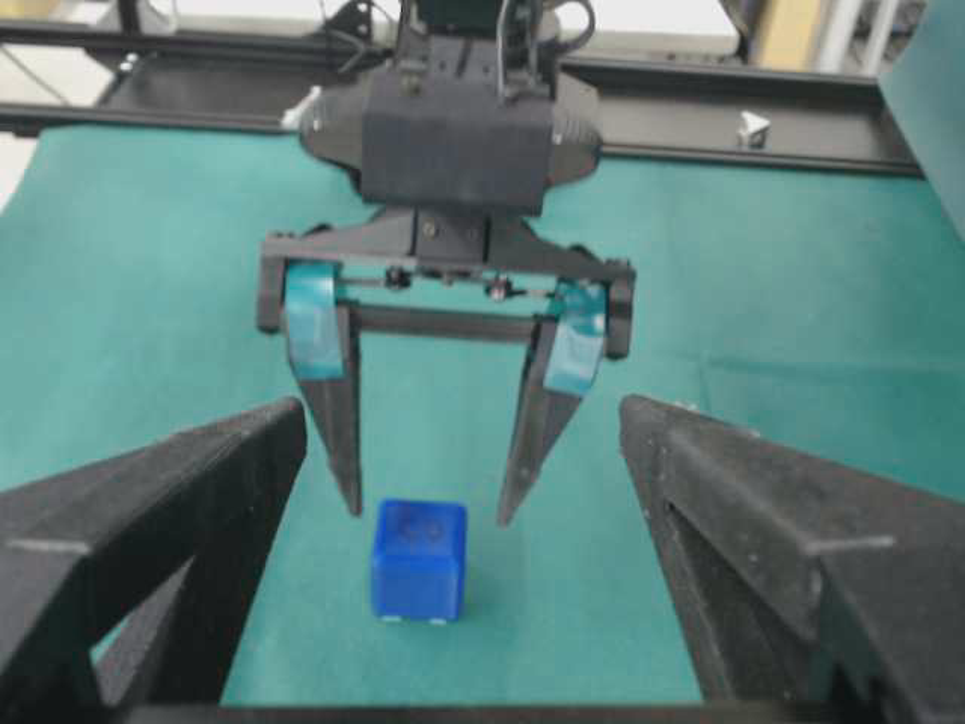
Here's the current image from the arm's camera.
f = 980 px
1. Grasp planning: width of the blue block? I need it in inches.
Around 1.5 in, I'd say.
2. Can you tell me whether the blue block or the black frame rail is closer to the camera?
The blue block, by the look of it.
